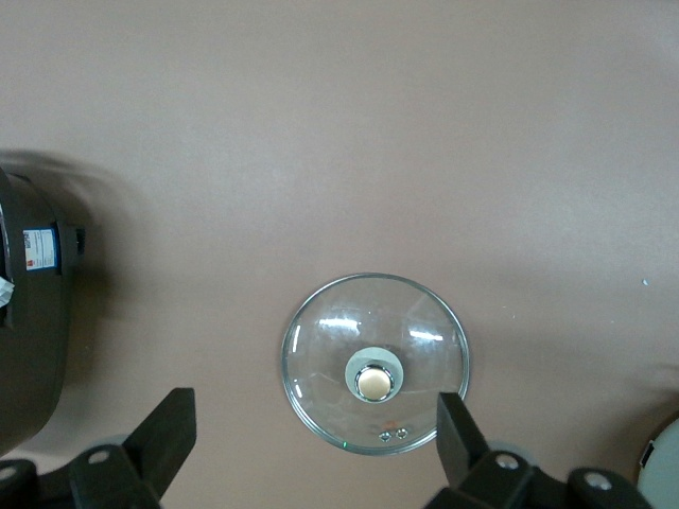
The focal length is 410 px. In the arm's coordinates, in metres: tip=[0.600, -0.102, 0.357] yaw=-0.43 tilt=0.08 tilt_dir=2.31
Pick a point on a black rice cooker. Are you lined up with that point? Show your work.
Black rice cooker: at (31, 318)
Where the gripper would land: (357, 292)
Gap right in the picture ≈ -0.350 m
Gap up in the picture ≈ -0.011 m
Picture right, in the arm's axes = (cos(yaw), sin(yaw)) = (cos(-0.43), sin(-0.43)) = (0.909, -0.417)
Picture up, in the arm's axes = (-sin(yaw), cos(yaw)) = (0.417, 0.909)
Move = gap right × picture right + gap up × picture up = -0.350 × (0.909, -0.417) + (-0.011) × (0.417, 0.909) = (-0.323, 0.136) m
Target = tip + move = (0.600, -0.102) + (-0.323, 0.136) = (0.277, 0.034) m
Distance to move = √((-0.323)² + 0.136²) = 0.350 m
Lined up (within 0.02 m)? 0.350 ≥ 0.02, so no
